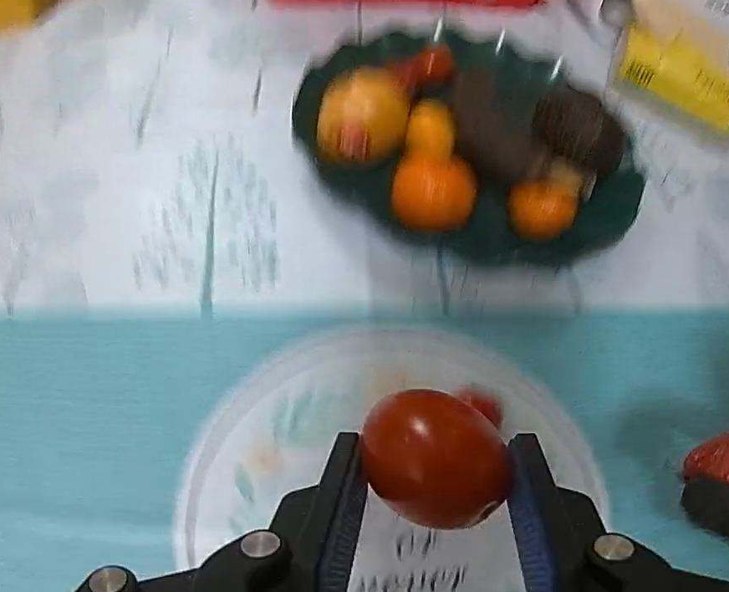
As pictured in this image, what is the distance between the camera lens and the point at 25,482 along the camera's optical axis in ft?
0.650

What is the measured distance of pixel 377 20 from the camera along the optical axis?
420 mm

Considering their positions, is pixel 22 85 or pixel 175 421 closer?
pixel 175 421

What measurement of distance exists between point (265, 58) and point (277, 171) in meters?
0.132

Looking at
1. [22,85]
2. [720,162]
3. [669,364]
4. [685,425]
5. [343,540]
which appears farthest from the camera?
[720,162]

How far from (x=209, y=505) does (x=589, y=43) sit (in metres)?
0.529

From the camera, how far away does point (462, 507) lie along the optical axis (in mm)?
104

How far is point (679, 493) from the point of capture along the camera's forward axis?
8.76 inches

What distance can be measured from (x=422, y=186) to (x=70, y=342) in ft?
0.666

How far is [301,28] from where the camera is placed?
40.4 centimetres

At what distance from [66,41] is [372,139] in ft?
1.117

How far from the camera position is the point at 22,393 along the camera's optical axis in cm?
22.1

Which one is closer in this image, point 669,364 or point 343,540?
point 343,540

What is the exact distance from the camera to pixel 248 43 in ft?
1.264

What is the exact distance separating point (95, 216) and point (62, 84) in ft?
0.552

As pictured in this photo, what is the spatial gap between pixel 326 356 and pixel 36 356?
0.518 feet

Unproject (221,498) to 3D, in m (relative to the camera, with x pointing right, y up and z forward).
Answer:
(-0.065, -0.088, 0.209)

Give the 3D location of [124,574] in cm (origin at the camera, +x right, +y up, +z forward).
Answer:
(-4.0, -4.3, 6.7)

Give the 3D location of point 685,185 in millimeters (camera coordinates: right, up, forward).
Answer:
(257, 94, 351)

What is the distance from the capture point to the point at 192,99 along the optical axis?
342 millimetres

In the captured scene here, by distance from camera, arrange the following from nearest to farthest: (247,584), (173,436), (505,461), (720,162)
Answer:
(247,584) → (505,461) → (173,436) → (720,162)

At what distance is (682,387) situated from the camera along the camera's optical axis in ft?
0.841
